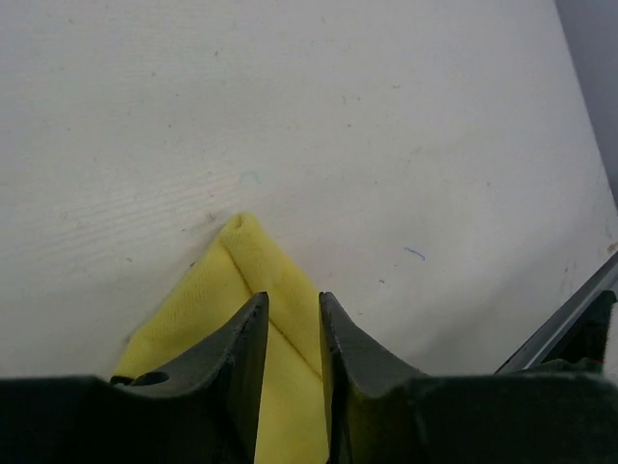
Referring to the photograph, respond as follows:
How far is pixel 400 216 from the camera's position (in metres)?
0.305

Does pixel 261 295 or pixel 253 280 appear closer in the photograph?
pixel 261 295

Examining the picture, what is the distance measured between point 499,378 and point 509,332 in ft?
1.253

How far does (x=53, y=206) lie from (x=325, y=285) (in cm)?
16.1

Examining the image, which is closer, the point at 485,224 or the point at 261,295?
the point at 261,295

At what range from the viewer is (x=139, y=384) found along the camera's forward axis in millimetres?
67

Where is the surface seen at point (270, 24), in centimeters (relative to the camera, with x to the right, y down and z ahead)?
(-3.1, -14.8, 26.3)

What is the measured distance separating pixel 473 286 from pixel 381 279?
113mm

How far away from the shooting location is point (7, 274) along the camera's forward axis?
6.50 inches

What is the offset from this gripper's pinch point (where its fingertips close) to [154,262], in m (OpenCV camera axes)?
(-0.077, -0.010, 0.051)

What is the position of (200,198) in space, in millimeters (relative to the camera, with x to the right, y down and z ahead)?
(-67, -21, 218)

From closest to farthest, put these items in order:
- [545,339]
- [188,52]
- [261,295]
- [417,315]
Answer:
[261,295] → [188,52] → [417,315] → [545,339]

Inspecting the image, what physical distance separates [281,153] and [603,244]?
499 mm

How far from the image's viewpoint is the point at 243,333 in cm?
10.0

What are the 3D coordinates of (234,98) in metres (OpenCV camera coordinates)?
(-0.052, -0.087, 0.239)

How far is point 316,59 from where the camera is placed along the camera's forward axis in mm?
281

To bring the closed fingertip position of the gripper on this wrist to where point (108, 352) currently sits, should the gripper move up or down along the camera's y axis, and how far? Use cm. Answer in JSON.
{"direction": "down", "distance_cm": 3.3}

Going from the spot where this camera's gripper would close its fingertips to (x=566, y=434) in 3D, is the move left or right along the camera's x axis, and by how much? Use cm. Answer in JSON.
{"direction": "right", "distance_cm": 2.9}

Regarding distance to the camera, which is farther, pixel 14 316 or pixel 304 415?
pixel 304 415

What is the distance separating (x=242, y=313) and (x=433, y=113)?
298 millimetres

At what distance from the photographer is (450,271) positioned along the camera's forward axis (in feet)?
1.079

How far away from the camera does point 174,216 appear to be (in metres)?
0.208

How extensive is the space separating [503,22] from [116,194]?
1.572ft

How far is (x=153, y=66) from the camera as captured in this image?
0.702 ft

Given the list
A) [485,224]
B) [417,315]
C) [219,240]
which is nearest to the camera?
[219,240]

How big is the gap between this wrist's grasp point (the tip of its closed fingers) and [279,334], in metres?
0.079

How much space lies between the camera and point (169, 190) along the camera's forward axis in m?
0.209
